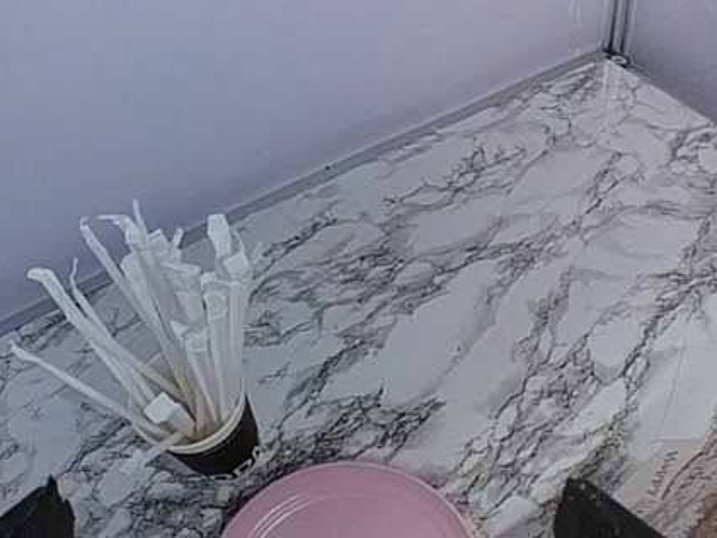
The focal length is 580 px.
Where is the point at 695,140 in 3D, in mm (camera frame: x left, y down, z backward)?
(-453, -161, -666)

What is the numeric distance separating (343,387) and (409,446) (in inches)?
3.27

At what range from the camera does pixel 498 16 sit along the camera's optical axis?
2.329 ft

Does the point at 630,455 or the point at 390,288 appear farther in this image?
the point at 390,288

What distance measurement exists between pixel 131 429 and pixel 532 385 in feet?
1.20

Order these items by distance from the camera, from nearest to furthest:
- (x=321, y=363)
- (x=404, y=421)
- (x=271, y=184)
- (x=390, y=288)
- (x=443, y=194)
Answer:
(x=404, y=421) → (x=321, y=363) → (x=390, y=288) → (x=443, y=194) → (x=271, y=184)

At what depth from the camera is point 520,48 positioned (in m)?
0.77

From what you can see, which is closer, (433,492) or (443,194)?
(433,492)

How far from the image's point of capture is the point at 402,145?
0.72 m

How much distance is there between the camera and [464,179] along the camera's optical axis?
666 millimetres

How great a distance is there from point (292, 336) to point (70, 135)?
305 millimetres

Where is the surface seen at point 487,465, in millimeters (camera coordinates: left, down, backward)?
(-107, 160, -444)

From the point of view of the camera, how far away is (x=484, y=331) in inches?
20.84

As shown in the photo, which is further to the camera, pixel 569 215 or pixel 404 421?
pixel 569 215

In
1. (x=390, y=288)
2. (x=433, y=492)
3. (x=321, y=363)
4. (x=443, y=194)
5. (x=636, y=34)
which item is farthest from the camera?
(x=636, y=34)

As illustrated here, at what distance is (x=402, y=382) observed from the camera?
1.657ft

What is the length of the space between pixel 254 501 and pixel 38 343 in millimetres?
332

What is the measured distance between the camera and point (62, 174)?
547 millimetres

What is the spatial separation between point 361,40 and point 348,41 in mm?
19

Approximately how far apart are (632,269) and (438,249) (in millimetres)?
207

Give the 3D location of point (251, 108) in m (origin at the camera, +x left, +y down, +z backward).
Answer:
(0.119, -0.180, -0.618)

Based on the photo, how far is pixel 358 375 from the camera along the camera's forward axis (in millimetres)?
514

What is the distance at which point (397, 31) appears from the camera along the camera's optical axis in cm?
64.8
